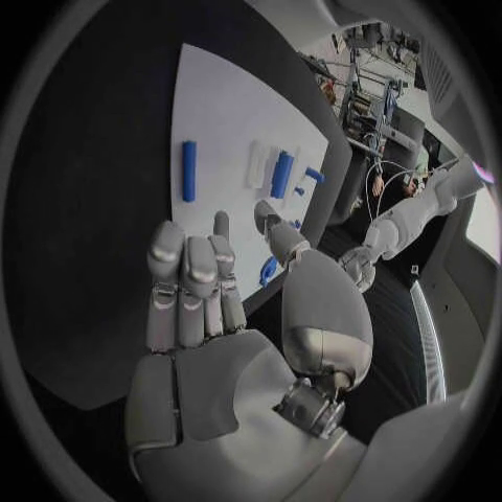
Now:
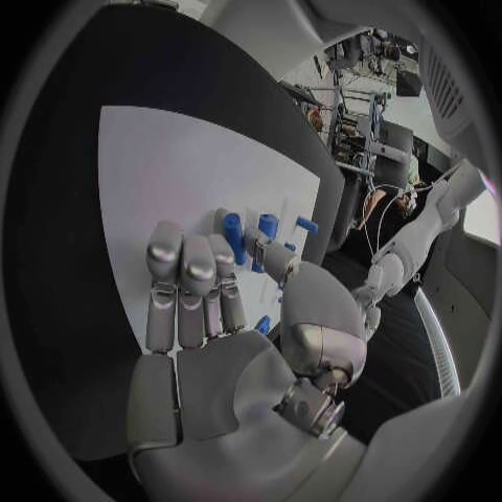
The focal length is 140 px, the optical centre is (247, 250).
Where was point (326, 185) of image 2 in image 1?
[334, 150]
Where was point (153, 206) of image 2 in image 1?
[205, 121]
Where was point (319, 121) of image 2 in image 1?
[332, 95]
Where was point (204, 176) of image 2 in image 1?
[242, 110]
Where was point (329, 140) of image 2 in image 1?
[341, 115]
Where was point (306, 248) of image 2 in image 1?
[314, 201]
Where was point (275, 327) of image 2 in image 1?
[276, 278]
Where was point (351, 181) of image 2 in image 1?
[360, 160]
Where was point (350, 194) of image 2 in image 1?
[358, 171]
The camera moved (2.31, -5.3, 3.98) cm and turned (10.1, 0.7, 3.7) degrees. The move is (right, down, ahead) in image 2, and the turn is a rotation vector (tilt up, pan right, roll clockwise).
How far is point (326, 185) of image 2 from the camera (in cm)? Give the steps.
Same point in image 1: (334, 150)
Lens distortion: too large to triangulate
Depth by eye ≈ 36.0 cm
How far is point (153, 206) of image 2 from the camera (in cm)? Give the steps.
Same point in image 1: (205, 121)
Lens distortion: too large to triangulate
Depth by eye ≈ 9.3 cm
